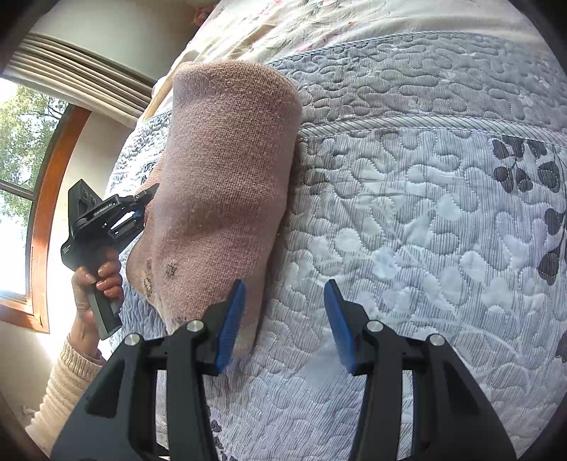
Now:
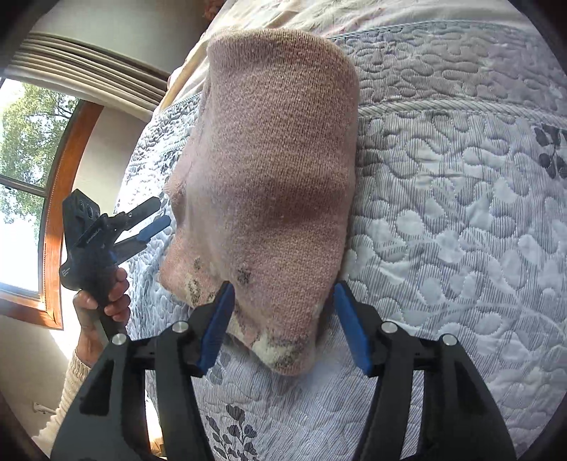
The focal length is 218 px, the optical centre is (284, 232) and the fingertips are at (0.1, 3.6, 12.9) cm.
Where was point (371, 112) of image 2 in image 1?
[325, 132]
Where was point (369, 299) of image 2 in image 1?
[307, 308]
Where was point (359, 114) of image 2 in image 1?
[312, 133]
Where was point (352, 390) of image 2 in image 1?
[297, 390]
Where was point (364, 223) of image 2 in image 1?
[306, 240]
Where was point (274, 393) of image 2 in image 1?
[231, 391]
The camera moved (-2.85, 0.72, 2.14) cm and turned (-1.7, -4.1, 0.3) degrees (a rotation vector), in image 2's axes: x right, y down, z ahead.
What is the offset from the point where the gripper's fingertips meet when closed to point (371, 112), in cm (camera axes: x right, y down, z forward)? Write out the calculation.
Same point in image 1: (325, 132)
Lens distortion: too large to triangulate
Depth ≈ 16.7 cm
Right of the camera ≈ 8.1 cm
Down from the camera ≈ -11.0 cm
Offset = (right, down, depth) - fingertips = (8.1, -11.0, 16.7) - (0.1, 3.6, 12.9) = (8.0, -14.6, 3.8) cm
Between the fingers? no
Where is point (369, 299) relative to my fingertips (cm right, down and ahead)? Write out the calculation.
Same point in image 1: (307, 308)
Lens distortion: too large to triangulate
Depth ≈ 13.7 cm
Right of the camera ≈ 5.9 cm
Down from the camera ≈ 4.6 cm
Offset = (right, down, depth) - fingertips = (5.9, 4.6, 13.7) - (0.1, 3.6, 12.9) = (5.8, 1.0, 0.8) cm
Between the fingers? no
